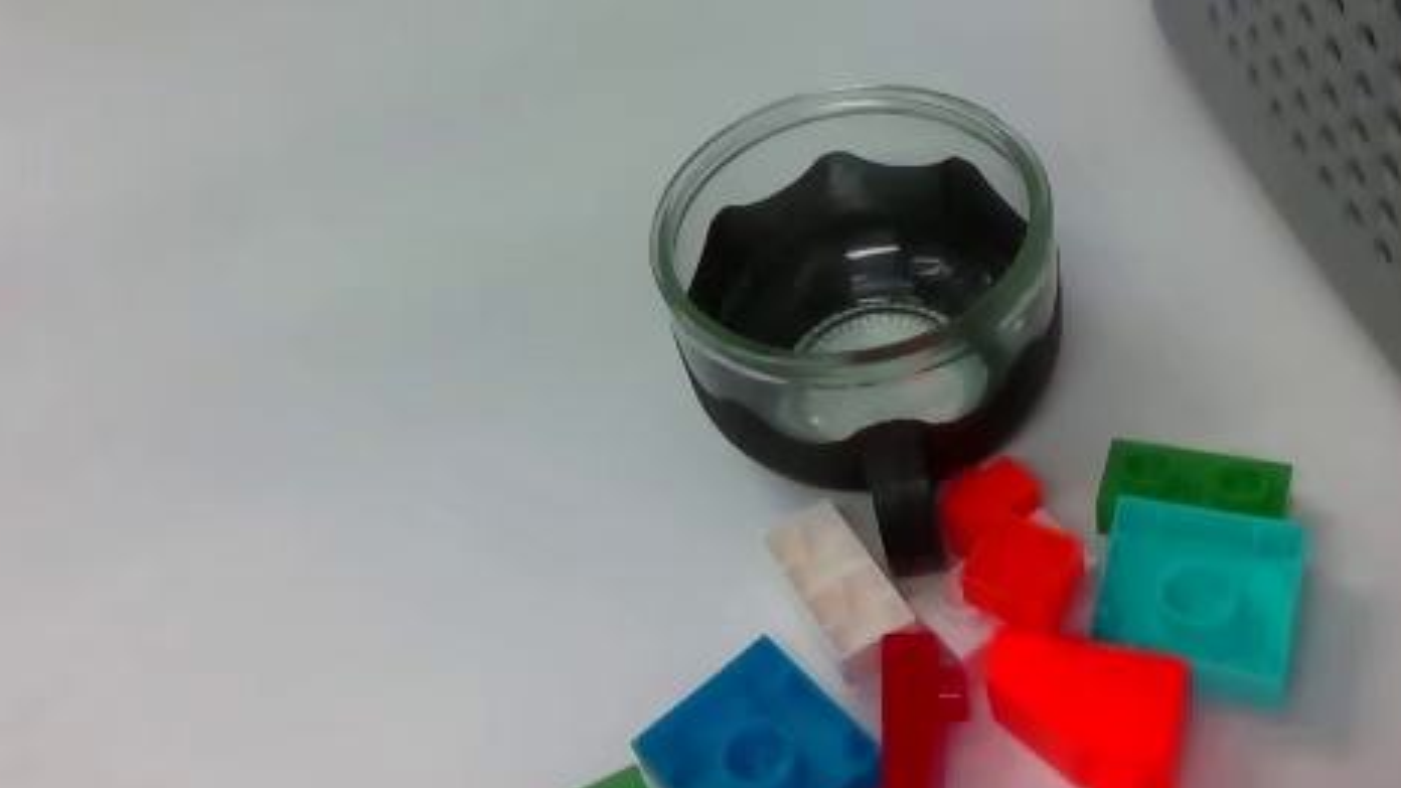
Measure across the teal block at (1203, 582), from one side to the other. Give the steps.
Real size ≈ 2.9 cm
Edges: (1190, 663), (1216, 508)
Size in the image = √((1216 - 1190)² + (663 - 508)²) = 157 px
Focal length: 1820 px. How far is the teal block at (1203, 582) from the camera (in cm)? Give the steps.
Depth = focal length × real size / size in the image = 1820 × 2.9 / 157 = 33.6 cm
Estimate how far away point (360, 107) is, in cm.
49.5
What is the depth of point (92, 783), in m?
0.366
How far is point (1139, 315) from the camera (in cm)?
37.6
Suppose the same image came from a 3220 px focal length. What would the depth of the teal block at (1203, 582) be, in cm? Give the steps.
Depth = focal length × real size / size in the image = 3220 × 2.9 / 157 = 59.5 cm
